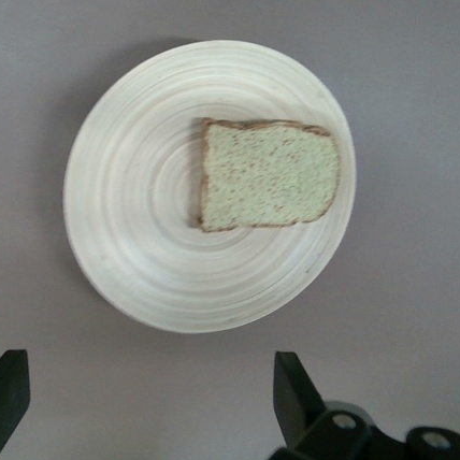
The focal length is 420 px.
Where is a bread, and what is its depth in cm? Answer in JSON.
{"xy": [271, 171], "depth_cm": 42.7}
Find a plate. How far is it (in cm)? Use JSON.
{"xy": [180, 278], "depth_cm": 46.4}
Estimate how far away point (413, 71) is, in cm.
47.1
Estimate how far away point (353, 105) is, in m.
0.47
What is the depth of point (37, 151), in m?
0.40
